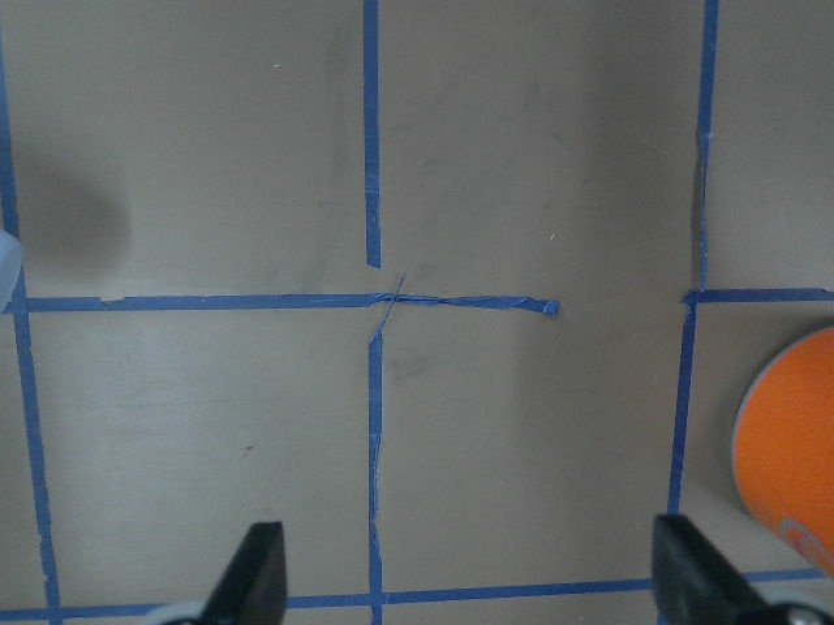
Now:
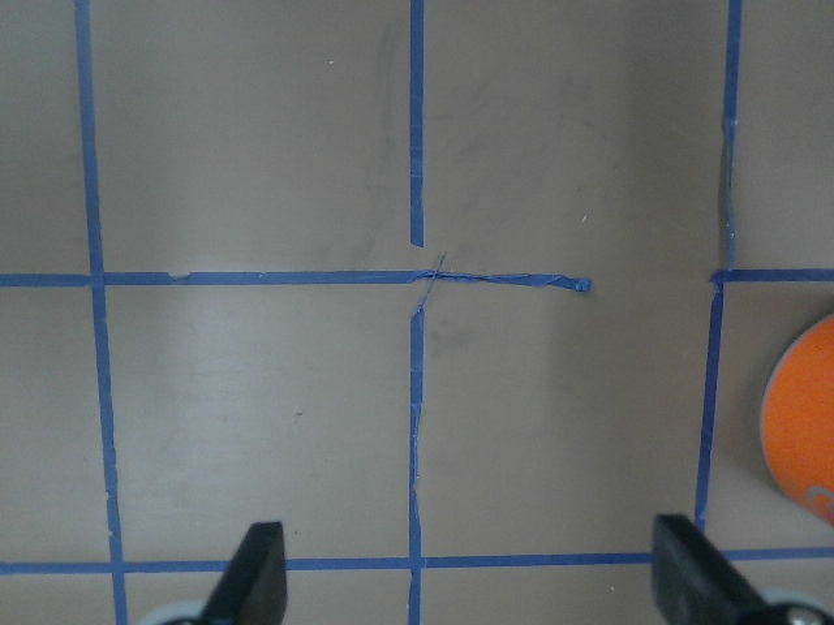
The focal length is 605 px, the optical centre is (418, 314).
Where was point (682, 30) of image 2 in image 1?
[655, 36]
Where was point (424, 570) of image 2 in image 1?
[385, 607]
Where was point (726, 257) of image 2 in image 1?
[698, 277]
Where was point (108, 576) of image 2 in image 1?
[45, 622]
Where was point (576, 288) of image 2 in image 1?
[544, 311]
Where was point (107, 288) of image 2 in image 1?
[31, 315]
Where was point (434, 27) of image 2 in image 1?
[390, 30]
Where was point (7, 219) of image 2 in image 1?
out of view
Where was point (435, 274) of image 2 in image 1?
[394, 296]
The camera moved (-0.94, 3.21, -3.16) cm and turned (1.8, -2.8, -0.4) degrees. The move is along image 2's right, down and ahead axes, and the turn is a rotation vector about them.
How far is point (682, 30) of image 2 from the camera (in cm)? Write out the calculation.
Same point in image 1: (655, 36)
Lens distortion: small
Without the rotation = (655, 36) rotated by (-1.8, 2.8, 0.4) degrees = (688, 55)
Shift in y = 55 − 30 = 25 px
Pixels from centre = 55 − 314 = -259 px
Depth = (focal length × move down − pixels from centre × move ahead) / shift = (605 × 3.21 − (-259) × (-3.16)) / 25 = (1942.05 − 818.44) / 25 = 1123.61 / 25 = 44.9 cm
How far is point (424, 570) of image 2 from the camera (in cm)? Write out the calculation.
Same point in image 1: (385, 607)
Lens distortion: small
Without the rotation = (385, 607) rotated by (-1.8, 2.8, 0.4) degrees = (412, 630)
Shift in y = 630 − 570 = 60 px
Pixels from centre = 630 − 314 = 316 px
Depth = (focal length × move down − pixels from centre × move ahead) / shift = (605 × 3.21 − 316 × (-3.16)) / 60 = (1942.05 − (-998.56)) / 60 = 2940.61 / 60 = 49.0 cm
